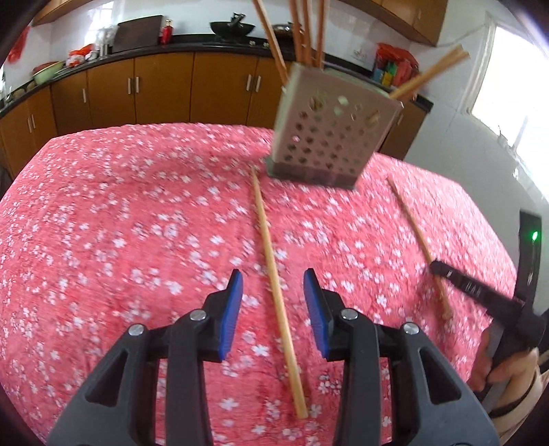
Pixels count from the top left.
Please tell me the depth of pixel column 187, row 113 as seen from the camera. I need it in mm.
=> 1118
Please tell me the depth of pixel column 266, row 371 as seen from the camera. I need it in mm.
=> 115
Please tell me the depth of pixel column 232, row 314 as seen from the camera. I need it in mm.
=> 88
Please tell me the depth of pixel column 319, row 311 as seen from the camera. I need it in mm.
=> 82
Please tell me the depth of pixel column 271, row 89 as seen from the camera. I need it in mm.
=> 1119
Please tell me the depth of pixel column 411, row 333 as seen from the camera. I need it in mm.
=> 61
